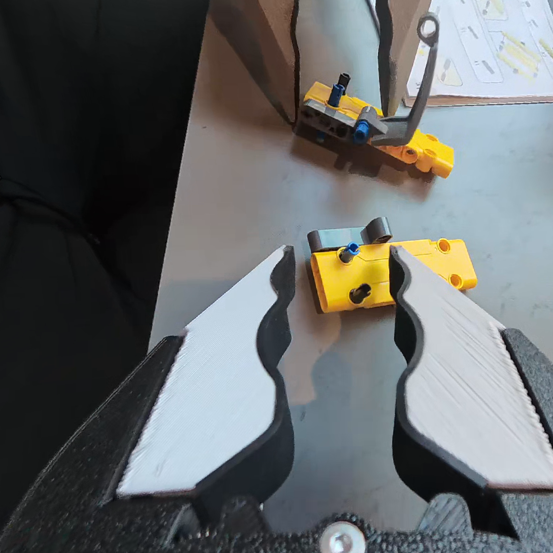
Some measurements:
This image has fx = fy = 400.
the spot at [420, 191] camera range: 18.3 cm
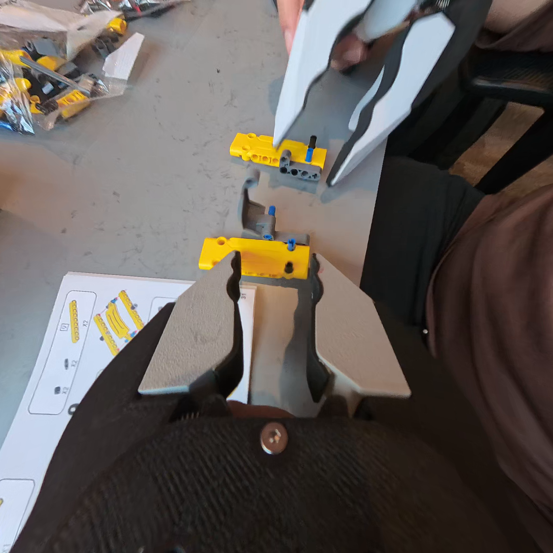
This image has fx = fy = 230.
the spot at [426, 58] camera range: 13.5 cm
